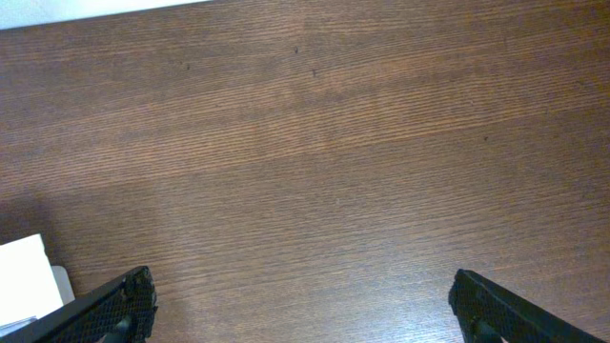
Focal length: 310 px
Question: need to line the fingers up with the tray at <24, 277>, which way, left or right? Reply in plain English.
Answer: To grasp the tray at <24, 277>, the jaws have to slide left.

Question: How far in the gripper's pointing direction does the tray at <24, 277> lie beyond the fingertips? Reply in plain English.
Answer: The axial distance from the jaws to the tray at <24, 277> is 11.2 cm.

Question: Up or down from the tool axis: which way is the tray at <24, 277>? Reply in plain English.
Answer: For pointing at the tray at <24, 277>, the required vertical shift in the tool frame is down.

